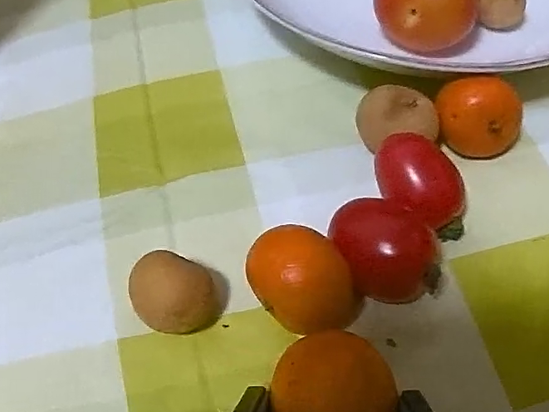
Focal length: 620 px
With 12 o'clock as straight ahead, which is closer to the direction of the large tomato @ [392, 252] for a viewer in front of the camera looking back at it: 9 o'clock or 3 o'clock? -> 9 o'clock
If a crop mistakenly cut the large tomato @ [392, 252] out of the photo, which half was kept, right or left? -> left
